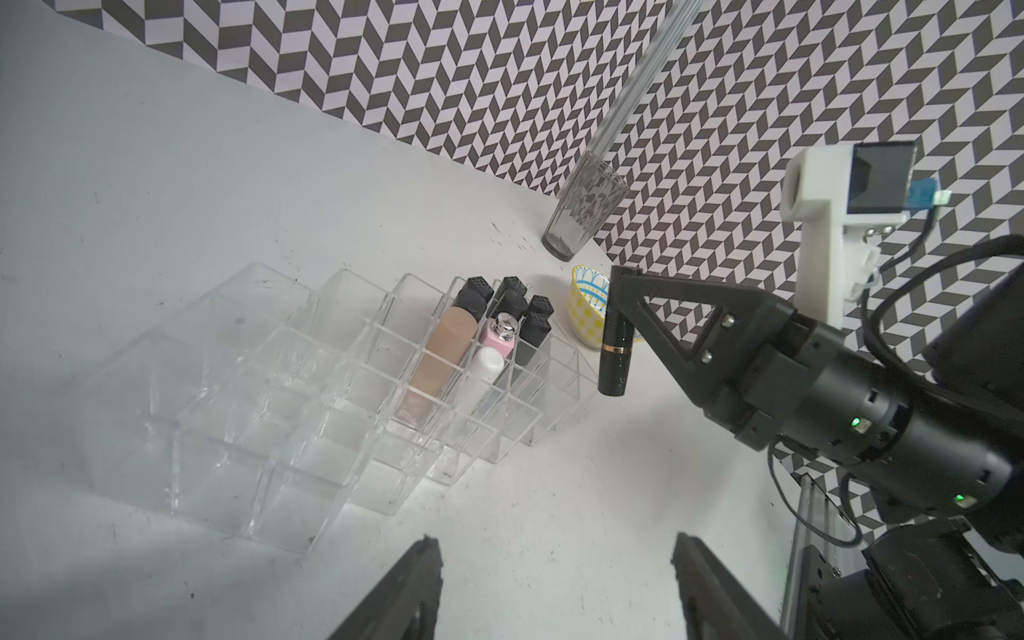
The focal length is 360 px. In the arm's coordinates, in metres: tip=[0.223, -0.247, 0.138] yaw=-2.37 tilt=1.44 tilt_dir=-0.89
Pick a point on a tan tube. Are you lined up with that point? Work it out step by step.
Tan tube: at (448, 349)
Where the gripper would land, going straight down: below the picture
Offset right in the picture ≈ -0.029 m
Offset up in the picture ≈ 0.128 m
Picture right, in the arm's axes = (cos(yaw), sin(yaw)) = (cos(-2.37), sin(-2.37)) = (-0.717, -0.697)
Picture up, in the arm's axes = (-sin(yaw), cos(yaw)) = (0.697, -0.717)
Move = offset right × picture right + offset up × picture up = -0.029 × (-0.717, -0.697) + 0.128 × (0.697, -0.717) = (0.110, -0.072) m
New position = tip + move = (0.223, -0.247) + (0.110, -0.072) = (0.333, -0.319) m
Length of the move = √(0.110² + (-0.072)²) = 0.131 m
Lined up (within 0.02 m)? 0.131 ≥ 0.02, so no
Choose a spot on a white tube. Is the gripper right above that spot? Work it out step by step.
White tube: at (486, 368)
Where the gripper would land, going straight down: below the picture
Offset right in the picture ≈ -0.002 m
Offset up in the picture ≈ 0.129 m
Picture right, in the arm's axes = (cos(yaw), sin(yaw)) = (cos(-2.37), sin(-2.37)) = (-0.717, -0.697)
Picture up, in the arm's axes = (-sin(yaw), cos(yaw)) = (0.697, -0.717)
Move = offset right × picture right + offset up × picture up = -0.002 × (-0.717, -0.697) + 0.129 × (0.697, -0.717) = (0.091, -0.091) m
New position = tip + move = (0.223, -0.247) + (0.091, -0.091) = (0.314, -0.338) m
Length of the move = √(0.091² + (-0.091)²) = 0.129 m
Lined up (within 0.02 m)? 0.129 ≥ 0.02, so no
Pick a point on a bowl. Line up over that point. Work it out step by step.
Bowl: at (587, 313)
Where the gripper would land, going straight down: below the picture
Offset right in the picture ≈ 0.110 m
Offset up in the picture ≈ 0.307 m
Picture right, in the arm's axes = (cos(yaw), sin(yaw)) = (cos(-2.37), sin(-2.37)) = (-0.717, -0.697)
Picture up, in the arm's axes = (-sin(yaw), cos(yaw)) = (0.697, -0.717)
Move = offset right × picture right + offset up × picture up = 0.110 × (-0.717, -0.697) + 0.307 × (0.697, -0.717) = (0.135, -0.297) m
New position = tip + move = (0.223, -0.247) + (0.135, -0.297) = (0.358, -0.544) m
Length of the move = √(0.135² + (-0.297)²) = 0.326 m
Lined up to begin with (within 0.02 m)? 0.326 ≥ 0.02, so no
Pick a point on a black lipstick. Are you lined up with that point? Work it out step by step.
Black lipstick: at (613, 353)
Where the gripper would land, going straight down: below the picture
Offset right in the picture ≈ 0.061 m
Offset up in the picture ≈ 0.136 m
Picture right, in the arm's axes = (cos(yaw), sin(yaw)) = (cos(-2.37), sin(-2.37)) = (-0.717, -0.697)
Picture up, in the arm's axes = (-sin(yaw), cos(yaw)) = (0.697, -0.717)
Move = offset right × picture right + offset up × picture up = 0.061 × (-0.717, -0.697) + 0.136 × (0.697, -0.717) = (0.051, -0.140) m
New position = tip + move = (0.223, -0.247) + (0.051, -0.140) = (0.274, -0.387) m
Length of the move = √(0.051² + (-0.140)²) = 0.149 m
Lined up (within 0.02 m)? 0.149 ≥ 0.02, so no
